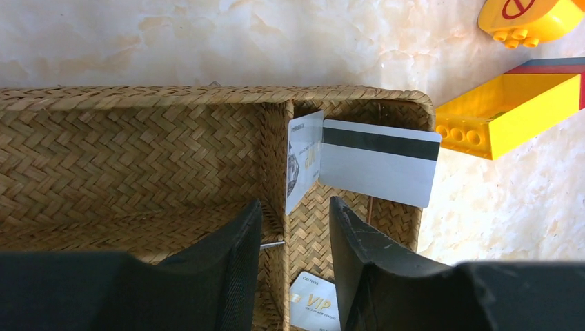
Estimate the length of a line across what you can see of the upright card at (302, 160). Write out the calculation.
Actual size ≈ 5.5 cm
Opposite edges: (299, 202), (306, 114)
Size in pixels = sqrt((306 - 299)^2 + (202 - 114)^2) = 88 px
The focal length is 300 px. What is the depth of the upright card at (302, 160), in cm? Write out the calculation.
Depth = focal length * actual size / size in pixels = 300 * 5.5 / 88 = 18.8 cm
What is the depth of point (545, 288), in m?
0.031
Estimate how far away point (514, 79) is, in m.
0.280
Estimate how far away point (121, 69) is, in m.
0.182
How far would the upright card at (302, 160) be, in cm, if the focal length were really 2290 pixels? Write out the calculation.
Depth = focal length * actual size / size in pixels = 2290 * 5.5 / 88 = 143.1 cm
